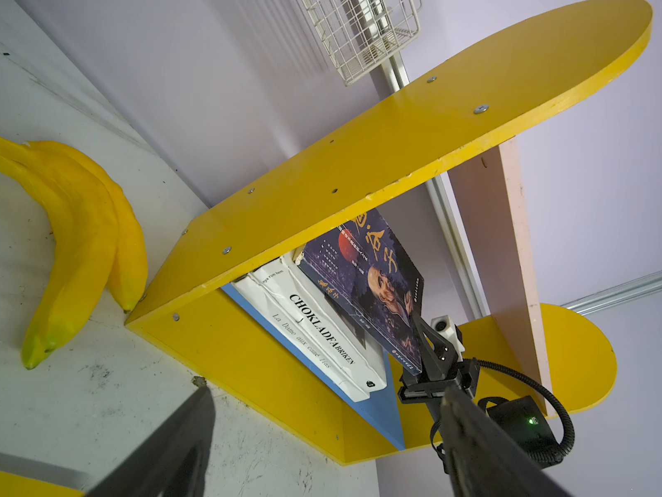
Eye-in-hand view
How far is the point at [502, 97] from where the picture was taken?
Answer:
214 millimetres.
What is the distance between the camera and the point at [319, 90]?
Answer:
442 millimetres.
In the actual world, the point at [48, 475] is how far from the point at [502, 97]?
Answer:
450 millimetres.
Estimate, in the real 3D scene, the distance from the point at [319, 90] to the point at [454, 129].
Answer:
289 millimetres.
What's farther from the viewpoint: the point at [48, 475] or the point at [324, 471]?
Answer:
The point at [324, 471].
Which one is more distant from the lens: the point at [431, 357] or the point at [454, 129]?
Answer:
The point at [431, 357].
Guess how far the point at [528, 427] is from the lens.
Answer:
337 millimetres.
